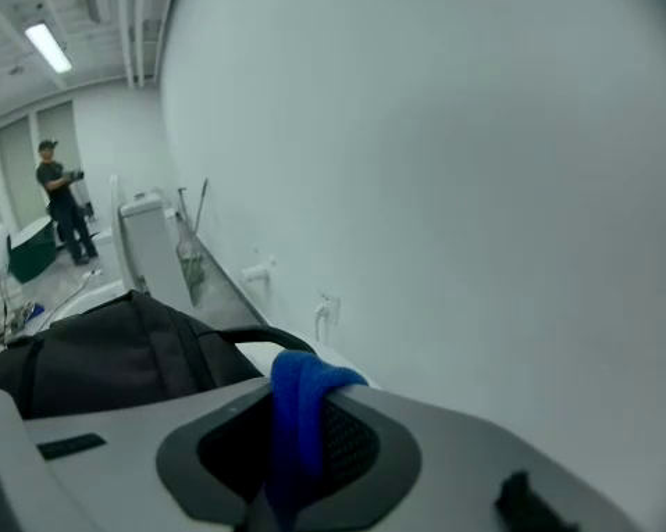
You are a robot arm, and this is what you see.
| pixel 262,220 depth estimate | 0.672 m |
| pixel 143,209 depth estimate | 0.443 m |
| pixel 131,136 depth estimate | 1.997 m |
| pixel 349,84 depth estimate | 0.290 m |
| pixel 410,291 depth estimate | 0.349 m |
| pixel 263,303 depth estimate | 0.940 m |
